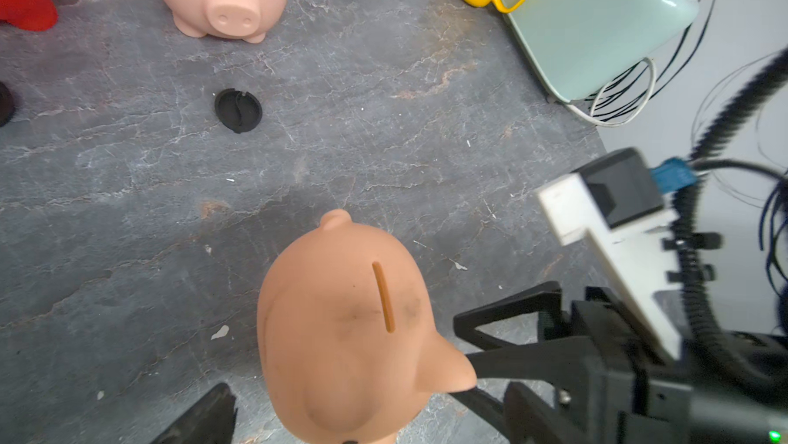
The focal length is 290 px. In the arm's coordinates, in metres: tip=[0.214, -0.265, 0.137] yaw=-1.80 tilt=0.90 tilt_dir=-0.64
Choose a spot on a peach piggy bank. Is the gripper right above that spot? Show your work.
Peach piggy bank: pixel (319, 317)
Spot straight below the gripper: (283, 357)
Offset right in the picture ≈ -0.008 m (measured in the arm's xy plane; from this camera angle, the point appears right of the landing spot)
Offset up in the picture ≈ 0.022 m
Picture right, in the arm's axes = (cos(yaw), sin(yaw)) = (cos(-1.80), sin(-1.80)) = (-0.227, -0.974)
Picture up, in the arm's axes = (-sin(yaw), cos(yaw)) = (0.974, -0.227)
Move = offset right * picture right + offset up * picture up = -0.008 * (-0.227, -0.974) + 0.022 * (0.974, -0.227) = (0.023, 0.003) m
New position = tip + move = (0.214, -0.265) + (0.023, 0.003) = (0.237, -0.262) m
Distance to move = sqrt(0.023^2 + 0.003^2) = 0.023 m
Lined up (within 0.02 m)? 0.023 >= 0.02, so no
